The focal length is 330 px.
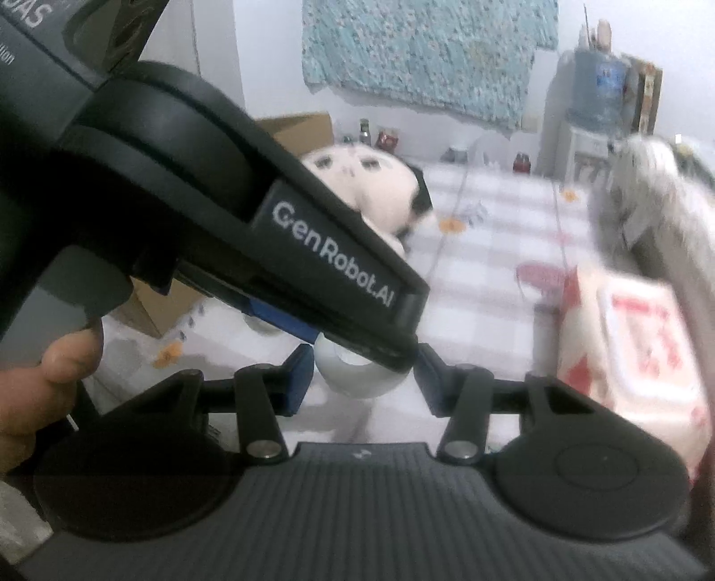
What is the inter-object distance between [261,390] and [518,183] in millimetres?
525

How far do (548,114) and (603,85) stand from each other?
1.149ft

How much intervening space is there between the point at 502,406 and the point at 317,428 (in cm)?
18.2

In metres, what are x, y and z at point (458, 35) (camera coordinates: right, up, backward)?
(0.463, 1.183, -1.239)

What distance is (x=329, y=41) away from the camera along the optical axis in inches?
55.44

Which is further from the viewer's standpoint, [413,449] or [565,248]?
[565,248]

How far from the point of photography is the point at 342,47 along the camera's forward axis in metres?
1.419

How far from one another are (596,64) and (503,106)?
0.564 m

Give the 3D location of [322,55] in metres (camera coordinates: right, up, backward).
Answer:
(-0.208, 1.199, -1.469)

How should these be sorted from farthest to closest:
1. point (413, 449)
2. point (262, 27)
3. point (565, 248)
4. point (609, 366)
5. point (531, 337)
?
point (262, 27) → point (565, 248) → point (531, 337) → point (609, 366) → point (413, 449)

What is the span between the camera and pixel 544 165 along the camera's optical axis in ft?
4.728

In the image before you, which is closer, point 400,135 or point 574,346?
point 574,346

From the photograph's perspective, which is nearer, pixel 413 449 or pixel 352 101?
pixel 413 449

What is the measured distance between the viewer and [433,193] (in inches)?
19.19

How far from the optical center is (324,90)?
161.5cm

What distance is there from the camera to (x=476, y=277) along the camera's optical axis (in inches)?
14.07

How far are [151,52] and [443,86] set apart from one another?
1460mm

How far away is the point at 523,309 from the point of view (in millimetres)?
314

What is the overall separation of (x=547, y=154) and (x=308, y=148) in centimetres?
145.7

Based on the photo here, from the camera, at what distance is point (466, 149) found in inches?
63.91

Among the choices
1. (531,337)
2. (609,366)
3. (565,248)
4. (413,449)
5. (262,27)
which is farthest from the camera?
(262,27)

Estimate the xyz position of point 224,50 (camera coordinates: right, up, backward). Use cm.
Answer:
(-64.7, 109.3, -119.9)

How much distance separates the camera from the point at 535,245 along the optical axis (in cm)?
38.6
